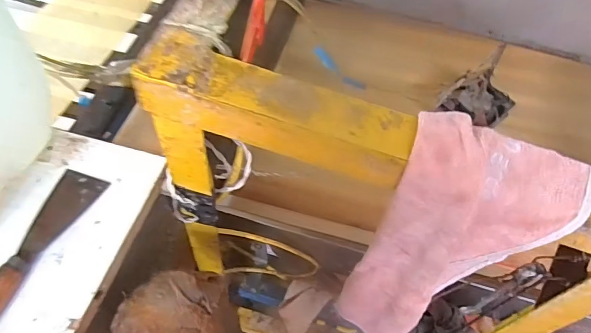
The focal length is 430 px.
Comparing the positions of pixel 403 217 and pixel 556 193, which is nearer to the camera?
pixel 556 193

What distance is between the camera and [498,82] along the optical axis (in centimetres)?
118.6

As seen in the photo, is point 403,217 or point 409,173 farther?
point 403,217

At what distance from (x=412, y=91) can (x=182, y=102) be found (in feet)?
2.66

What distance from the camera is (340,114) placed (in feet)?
0.94

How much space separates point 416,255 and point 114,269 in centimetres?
25.5

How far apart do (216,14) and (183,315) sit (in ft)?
0.83

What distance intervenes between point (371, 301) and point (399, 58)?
674 millimetres

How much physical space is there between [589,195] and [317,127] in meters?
0.18

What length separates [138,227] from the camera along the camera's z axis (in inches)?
15.48

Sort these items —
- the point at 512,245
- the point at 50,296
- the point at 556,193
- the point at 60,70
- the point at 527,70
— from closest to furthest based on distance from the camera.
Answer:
the point at 556,193 < the point at 512,245 < the point at 50,296 < the point at 60,70 < the point at 527,70

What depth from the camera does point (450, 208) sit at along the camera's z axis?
291 mm

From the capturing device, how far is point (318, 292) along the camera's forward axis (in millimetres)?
856

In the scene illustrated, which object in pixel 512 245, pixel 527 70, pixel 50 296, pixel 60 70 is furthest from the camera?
pixel 527 70

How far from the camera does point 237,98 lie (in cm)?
28.8

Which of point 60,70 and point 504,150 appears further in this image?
point 60,70

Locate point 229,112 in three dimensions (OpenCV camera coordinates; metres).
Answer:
(-0.044, -0.037, 0.288)

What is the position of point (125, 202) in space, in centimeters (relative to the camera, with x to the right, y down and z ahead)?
(-15.2, 3.2, 39.0)

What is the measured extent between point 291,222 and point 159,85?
0.56m

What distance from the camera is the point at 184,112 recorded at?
12.05 inches

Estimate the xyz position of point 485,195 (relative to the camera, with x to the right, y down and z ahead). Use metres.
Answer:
(0.122, 0.019, 0.272)

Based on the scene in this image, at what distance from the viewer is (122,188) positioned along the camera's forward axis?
399 mm

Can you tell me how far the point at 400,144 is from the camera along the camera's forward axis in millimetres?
283
